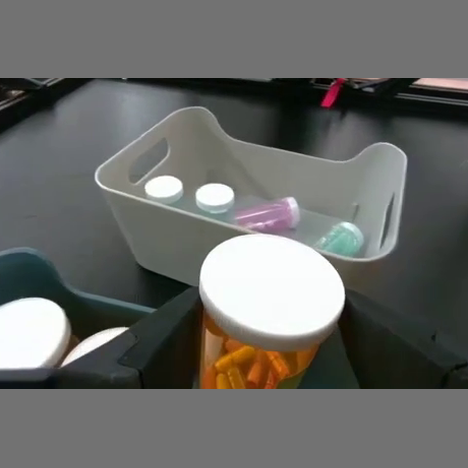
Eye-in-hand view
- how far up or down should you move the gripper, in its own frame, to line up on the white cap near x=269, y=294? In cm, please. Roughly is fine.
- 1 centimetre up
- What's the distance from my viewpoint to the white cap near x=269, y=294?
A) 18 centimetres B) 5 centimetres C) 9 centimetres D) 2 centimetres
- C
